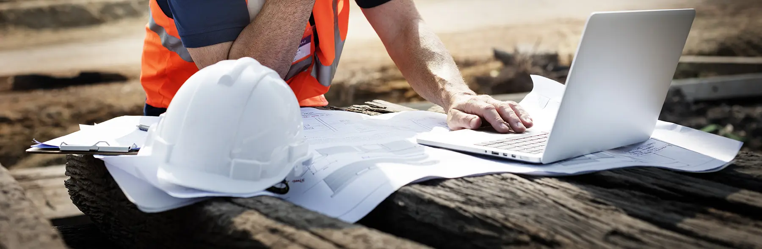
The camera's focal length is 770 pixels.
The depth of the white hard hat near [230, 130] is 107.4 centimeters.
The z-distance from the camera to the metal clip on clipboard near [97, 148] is 118.6 centimeters.
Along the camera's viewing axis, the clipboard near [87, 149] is 118.2 centimeters out.
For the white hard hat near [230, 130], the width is 21.9 centimeters.
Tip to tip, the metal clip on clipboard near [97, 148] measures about 12.0 centimeters.
